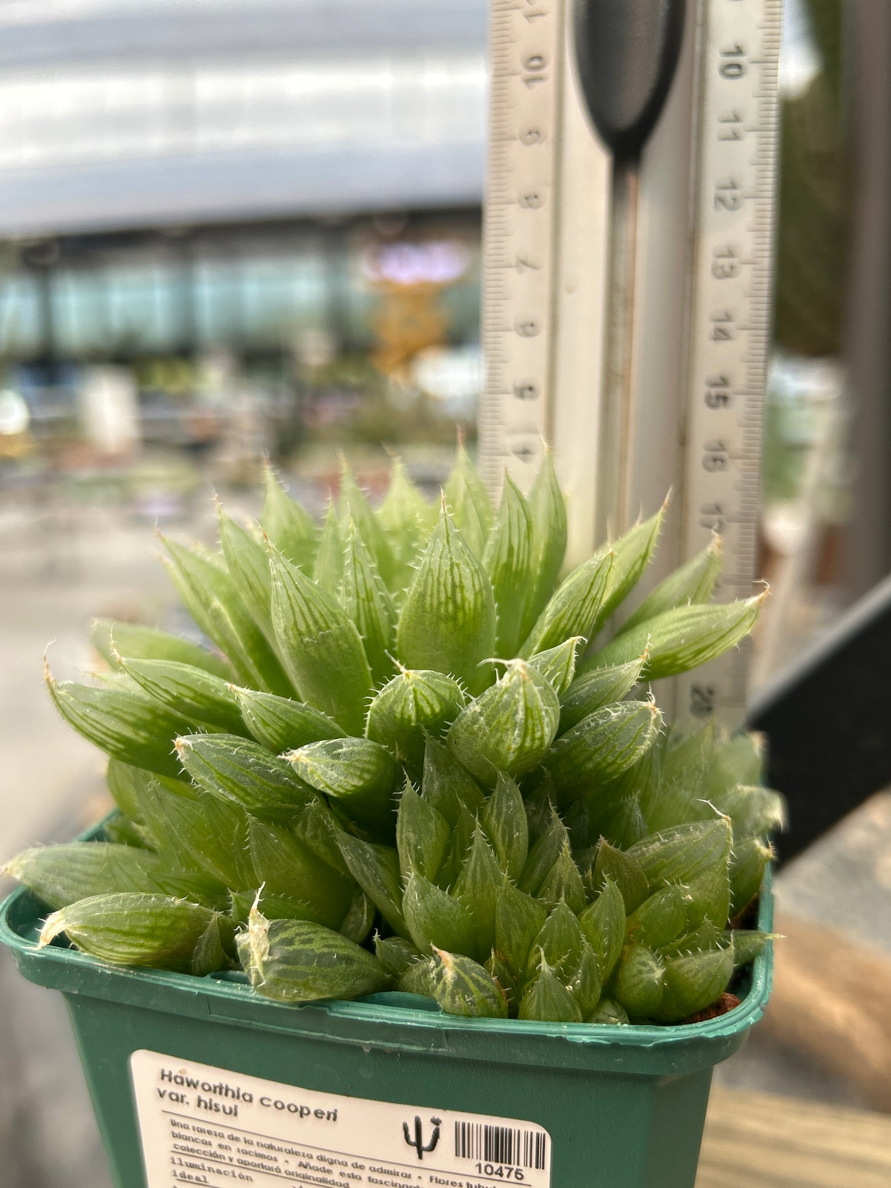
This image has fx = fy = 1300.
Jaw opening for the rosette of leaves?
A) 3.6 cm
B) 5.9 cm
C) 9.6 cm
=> C
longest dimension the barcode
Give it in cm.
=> 1.1 cm
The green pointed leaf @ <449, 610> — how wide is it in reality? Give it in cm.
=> 1.3 cm
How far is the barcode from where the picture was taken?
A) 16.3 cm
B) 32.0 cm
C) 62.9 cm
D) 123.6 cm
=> A
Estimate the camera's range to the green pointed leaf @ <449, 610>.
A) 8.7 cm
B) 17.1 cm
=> B
